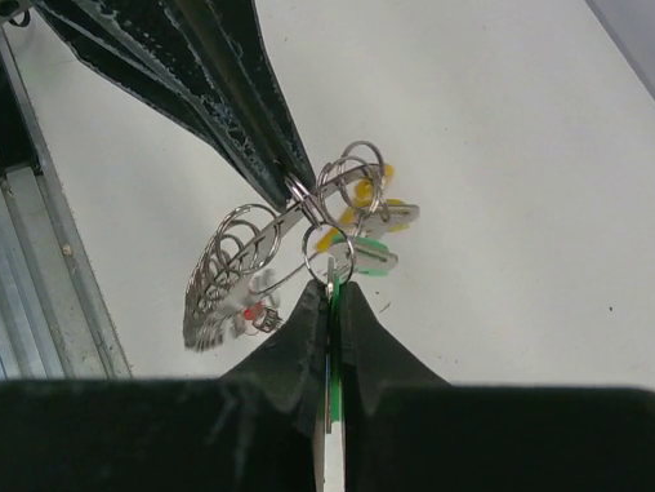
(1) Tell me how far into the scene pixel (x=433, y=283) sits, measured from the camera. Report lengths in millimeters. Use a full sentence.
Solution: Pixel (x=433, y=283) lies at roughly 509 millimeters from the camera.
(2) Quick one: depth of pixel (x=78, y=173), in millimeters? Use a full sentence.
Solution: In this image, the depth of pixel (x=78, y=173) is roughly 479 millimeters.
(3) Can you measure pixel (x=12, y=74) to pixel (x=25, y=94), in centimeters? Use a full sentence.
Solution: Taking depth into account, pixel (x=12, y=74) and pixel (x=25, y=94) are 2.7 centimeters apart.
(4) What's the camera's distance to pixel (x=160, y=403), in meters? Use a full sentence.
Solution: In this image, the depth of pixel (x=160, y=403) is roughly 0.034 meters.
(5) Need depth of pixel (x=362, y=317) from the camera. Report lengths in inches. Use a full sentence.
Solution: In camera coordinates, pixel (x=362, y=317) has a depth of 4.4 inches.
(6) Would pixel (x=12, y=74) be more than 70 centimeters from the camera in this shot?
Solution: No
